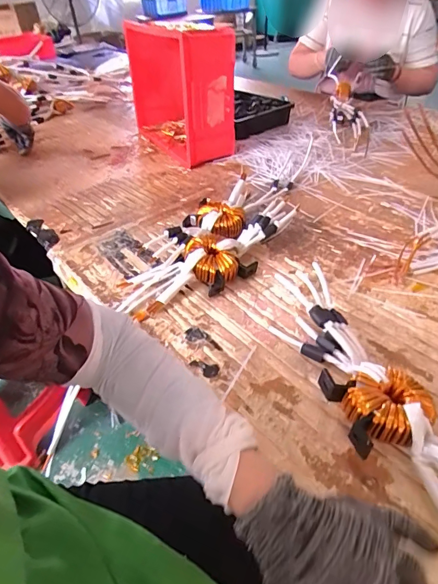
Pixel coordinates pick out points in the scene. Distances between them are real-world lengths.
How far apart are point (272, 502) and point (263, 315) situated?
1.115 ft

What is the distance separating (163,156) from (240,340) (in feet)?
2.37

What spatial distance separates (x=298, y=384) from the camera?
50.2 centimetres

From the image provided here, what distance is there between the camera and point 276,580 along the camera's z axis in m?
0.26

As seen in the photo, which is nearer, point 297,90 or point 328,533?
point 328,533

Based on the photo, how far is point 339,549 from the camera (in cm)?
25.3

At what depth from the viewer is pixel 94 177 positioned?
1.03 meters

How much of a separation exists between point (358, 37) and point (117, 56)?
156.1 cm

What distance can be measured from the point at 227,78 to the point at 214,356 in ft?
2.33

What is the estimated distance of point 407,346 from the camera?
536mm

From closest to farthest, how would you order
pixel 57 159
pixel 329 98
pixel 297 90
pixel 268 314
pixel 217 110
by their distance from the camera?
pixel 268 314, pixel 217 110, pixel 57 159, pixel 329 98, pixel 297 90

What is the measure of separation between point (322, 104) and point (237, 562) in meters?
1.39

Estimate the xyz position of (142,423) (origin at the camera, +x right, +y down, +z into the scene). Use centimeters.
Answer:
(-6.9, 11.9, 35.8)

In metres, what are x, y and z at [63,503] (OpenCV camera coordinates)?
(-0.172, 0.234, 0.437)

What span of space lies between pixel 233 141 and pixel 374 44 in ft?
3.03

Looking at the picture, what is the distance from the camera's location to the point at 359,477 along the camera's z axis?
408mm

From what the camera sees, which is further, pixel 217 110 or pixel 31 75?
pixel 31 75

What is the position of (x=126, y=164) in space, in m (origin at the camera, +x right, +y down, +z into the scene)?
(-0.254, -0.347, 1.079)

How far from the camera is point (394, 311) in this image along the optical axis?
587mm

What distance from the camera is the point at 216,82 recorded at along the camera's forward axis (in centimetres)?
92.8

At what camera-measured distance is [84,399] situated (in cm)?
130.2

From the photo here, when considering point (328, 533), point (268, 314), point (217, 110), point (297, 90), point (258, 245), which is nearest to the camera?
point (328, 533)

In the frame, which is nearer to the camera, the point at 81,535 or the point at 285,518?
the point at 285,518
